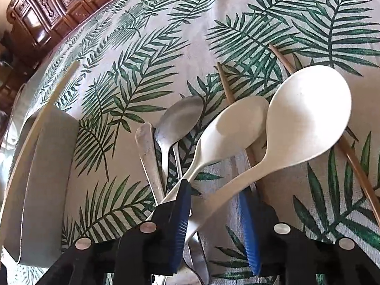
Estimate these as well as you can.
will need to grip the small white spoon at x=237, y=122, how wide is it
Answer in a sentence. The small white spoon at x=237, y=122 has a width of 26 millimeters.
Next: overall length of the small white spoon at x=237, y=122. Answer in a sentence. The overall length of the small white spoon at x=237, y=122 works out to 69 millimeters.
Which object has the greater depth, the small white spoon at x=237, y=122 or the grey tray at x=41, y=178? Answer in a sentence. Of the small white spoon at x=237, y=122 and the grey tray at x=41, y=178, the more distant from the viewpoint is the grey tray.
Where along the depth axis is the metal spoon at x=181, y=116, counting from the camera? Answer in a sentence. The metal spoon at x=181, y=116 has a depth from the camera of 174 millimeters.
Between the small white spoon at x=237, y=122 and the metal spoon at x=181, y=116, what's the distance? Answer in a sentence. Taking depth into account, the small white spoon at x=237, y=122 and the metal spoon at x=181, y=116 are 58 millimeters apart.
